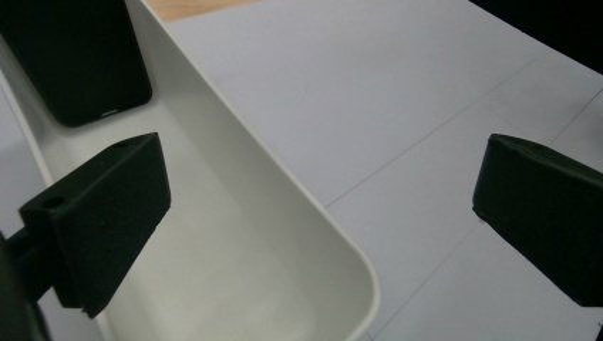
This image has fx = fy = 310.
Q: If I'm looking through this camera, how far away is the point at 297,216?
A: About 6.7in.
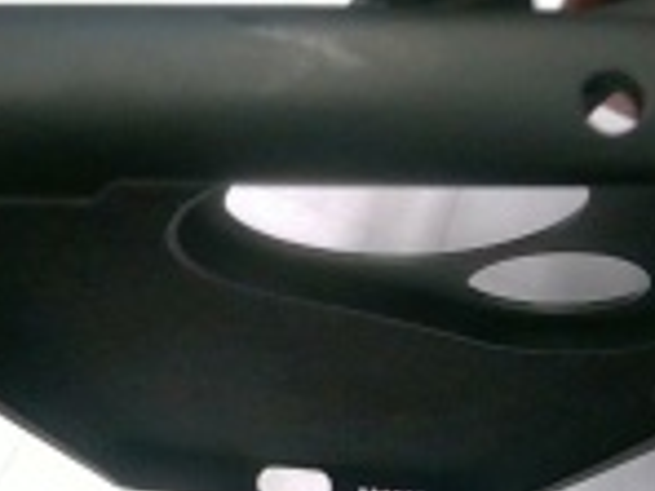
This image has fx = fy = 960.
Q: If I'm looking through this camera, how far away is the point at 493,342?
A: About 3.2in.
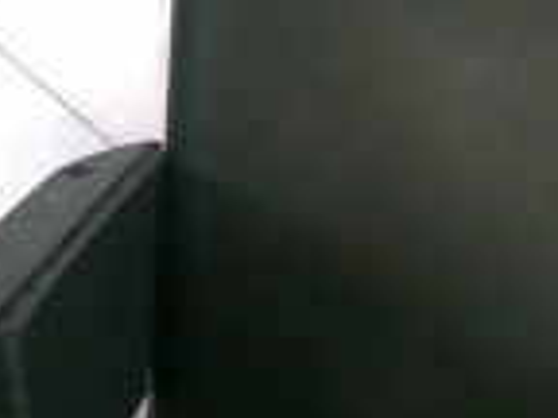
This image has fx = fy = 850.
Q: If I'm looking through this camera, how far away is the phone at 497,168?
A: About 3.2in.
